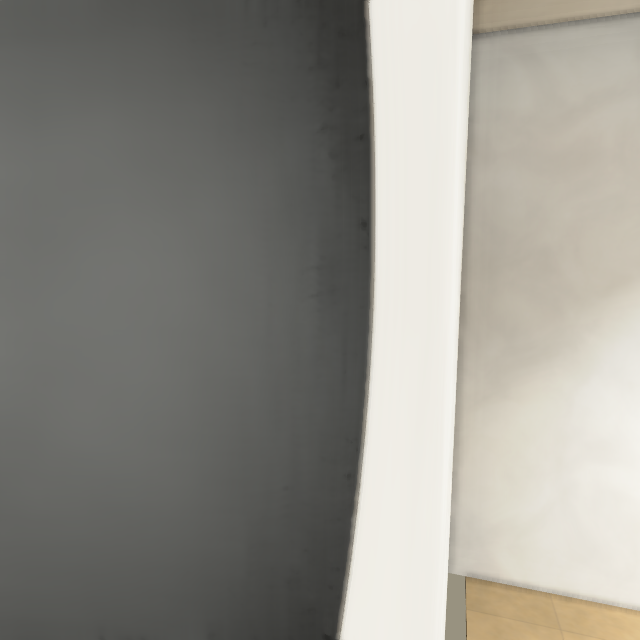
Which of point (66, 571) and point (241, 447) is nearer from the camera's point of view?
point (66, 571)

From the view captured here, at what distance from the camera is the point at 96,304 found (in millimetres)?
96

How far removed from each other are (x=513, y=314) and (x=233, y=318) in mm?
2046

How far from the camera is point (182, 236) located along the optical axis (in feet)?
0.408

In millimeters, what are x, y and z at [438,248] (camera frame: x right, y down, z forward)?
(18, -11, 70)

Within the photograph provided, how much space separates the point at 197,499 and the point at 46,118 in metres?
0.107

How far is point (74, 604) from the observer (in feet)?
0.308

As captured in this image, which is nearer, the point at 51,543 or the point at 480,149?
the point at 51,543

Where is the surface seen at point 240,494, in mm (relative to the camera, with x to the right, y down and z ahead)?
(-29, 64, 165)

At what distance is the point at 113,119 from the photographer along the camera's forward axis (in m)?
0.098

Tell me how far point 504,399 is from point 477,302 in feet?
1.470

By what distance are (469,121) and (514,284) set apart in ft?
2.473

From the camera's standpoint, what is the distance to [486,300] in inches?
80.01

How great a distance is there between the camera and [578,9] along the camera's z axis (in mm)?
1820

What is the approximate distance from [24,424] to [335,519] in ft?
0.845

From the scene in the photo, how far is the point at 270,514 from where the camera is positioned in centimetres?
19.4

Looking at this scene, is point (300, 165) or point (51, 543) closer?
point (51, 543)

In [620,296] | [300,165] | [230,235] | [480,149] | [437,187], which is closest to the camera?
[437,187]

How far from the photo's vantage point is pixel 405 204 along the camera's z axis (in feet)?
0.095

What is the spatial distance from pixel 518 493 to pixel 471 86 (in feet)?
5.977

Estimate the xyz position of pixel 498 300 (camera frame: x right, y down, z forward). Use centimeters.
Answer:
(79.3, -8.7, 201.7)

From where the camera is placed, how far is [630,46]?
1836 mm

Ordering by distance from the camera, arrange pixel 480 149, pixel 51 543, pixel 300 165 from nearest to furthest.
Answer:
pixel 51 543 → pixel 300 165 → pixel 480 149
